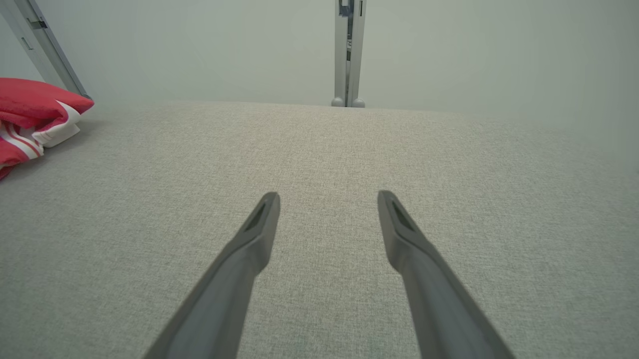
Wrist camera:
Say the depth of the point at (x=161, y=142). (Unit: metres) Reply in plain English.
The camera sees the point at (x=161, y=142) at a depth of 0.349 metres.
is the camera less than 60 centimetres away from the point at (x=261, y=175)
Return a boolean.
true
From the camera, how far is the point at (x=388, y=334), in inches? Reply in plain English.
Along the camera's viewing axis, the point at (x=388, y=334) is 6.7 inches out.
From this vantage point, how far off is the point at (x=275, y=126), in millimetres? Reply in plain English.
In camera coordinates, the point at (x=275, y=126) has a depth of 383 millimetres.
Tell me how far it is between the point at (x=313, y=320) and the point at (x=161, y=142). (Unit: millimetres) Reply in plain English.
Going straight from the point at (x=313, y=320) to the point at (x=161, y=142) covers 321 millimetres.
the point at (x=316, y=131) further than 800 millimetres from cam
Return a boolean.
false
